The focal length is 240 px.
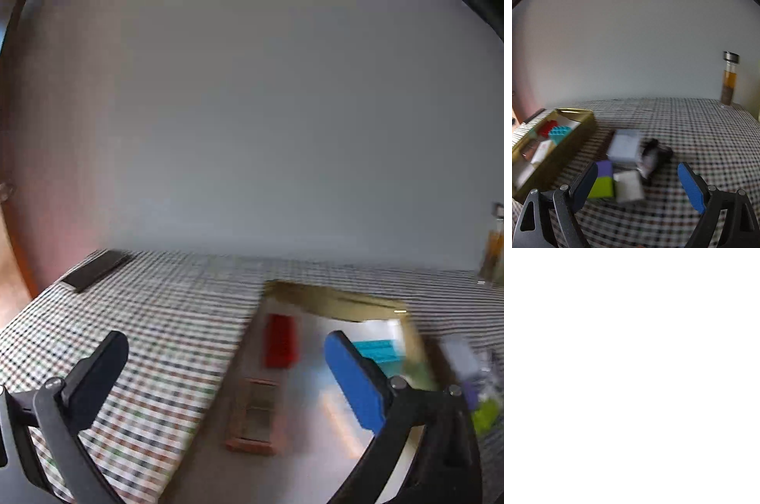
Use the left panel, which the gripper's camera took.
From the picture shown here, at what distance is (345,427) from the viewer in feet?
0.520

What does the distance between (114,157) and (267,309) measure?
45.1cm

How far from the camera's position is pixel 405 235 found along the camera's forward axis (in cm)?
44.0

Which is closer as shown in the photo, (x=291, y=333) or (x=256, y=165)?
(x=291, y=333)

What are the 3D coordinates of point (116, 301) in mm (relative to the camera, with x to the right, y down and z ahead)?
(-209, 76, 320)

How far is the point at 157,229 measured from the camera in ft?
1.616

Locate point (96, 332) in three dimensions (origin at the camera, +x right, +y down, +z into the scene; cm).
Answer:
(-20.4, 10.6, 25.2)

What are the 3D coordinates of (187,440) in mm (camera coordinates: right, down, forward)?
(-50, 160, 148)

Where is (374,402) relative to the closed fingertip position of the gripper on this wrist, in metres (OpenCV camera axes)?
(0.058, 0.008, -0.067)

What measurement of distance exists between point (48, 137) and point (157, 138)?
1.176ft

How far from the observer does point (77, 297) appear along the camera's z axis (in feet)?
1.032

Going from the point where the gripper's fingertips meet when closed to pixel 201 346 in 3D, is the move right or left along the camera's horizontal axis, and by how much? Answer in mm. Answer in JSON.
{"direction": "left", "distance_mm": 43}

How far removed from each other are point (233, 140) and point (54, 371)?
45.9 cm

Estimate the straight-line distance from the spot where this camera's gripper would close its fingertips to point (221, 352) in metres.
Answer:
0.143

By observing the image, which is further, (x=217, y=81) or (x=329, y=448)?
(x=217, y=81)

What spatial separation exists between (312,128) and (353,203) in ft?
0.529

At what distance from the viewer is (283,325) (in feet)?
0.824

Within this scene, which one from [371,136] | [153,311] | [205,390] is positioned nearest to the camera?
[205,390]

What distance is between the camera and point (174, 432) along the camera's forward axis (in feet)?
0.503

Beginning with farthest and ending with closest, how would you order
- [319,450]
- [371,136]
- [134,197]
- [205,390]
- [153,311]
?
[134,197], [371,136], [153,311], [205,390], [319,450]

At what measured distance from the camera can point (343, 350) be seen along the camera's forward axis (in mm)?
90

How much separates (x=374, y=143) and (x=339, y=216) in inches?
6.57

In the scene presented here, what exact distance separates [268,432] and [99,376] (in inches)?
5.61

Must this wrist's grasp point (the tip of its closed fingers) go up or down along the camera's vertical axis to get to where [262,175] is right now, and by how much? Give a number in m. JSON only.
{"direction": "up", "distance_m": 0.185}

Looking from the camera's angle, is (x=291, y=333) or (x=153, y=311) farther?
(x=153, y=311)

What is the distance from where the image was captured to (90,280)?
1.171ft

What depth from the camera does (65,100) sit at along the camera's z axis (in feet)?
1.190
